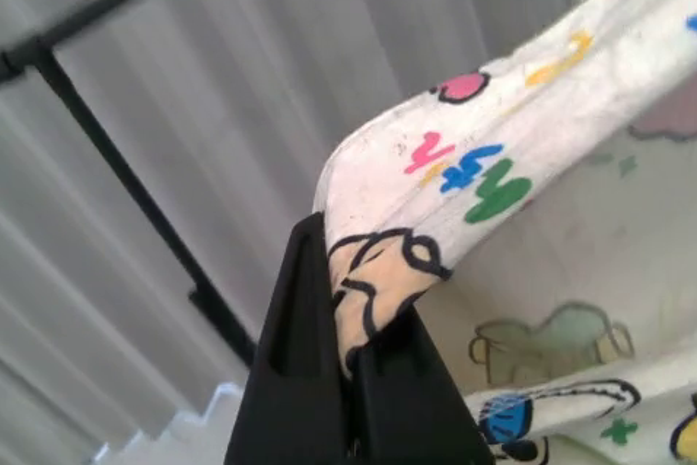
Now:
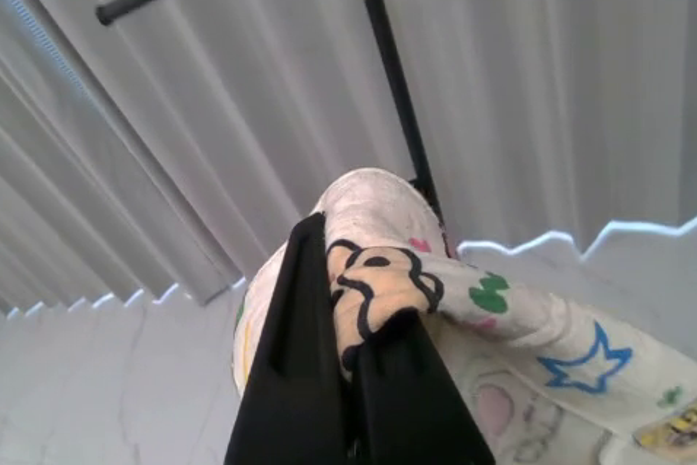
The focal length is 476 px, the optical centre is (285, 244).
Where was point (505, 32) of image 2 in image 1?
[289, 154]
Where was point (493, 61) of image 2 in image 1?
[288, 180]
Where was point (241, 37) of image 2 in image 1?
[49, 195]
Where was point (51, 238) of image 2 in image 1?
out of view
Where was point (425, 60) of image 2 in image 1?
[229, 188]
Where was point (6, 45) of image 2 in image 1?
out of view
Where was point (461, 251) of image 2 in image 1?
hidden
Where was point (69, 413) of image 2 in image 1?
out of view
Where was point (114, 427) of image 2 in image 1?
out of view
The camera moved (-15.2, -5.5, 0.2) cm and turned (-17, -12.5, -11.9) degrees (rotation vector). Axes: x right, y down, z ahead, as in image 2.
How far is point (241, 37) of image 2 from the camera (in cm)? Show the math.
Match in image 1: (49, 195)
Lens distortion: small
Corrected for the turn = (49, 195) rotated by (17, 12.5, 11.9) degrees = (182, 15)
Shift in x = 182 - 241 = -59 px
Pixels from centre = 182 - 285 = -103 px
Depth = (focal length · move right - pixels from centre · move ahead) / shift = (476 · (-15.2) - (-103) · 0.2) / (-59) = (-7235.2 - (-20.6)) / (-59) = -7214.6 / (-59) = 122.3 cm
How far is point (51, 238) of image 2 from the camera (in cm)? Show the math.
Match in image 1: out of view, so can't triangulate
Depth ≈ 197.7 cm
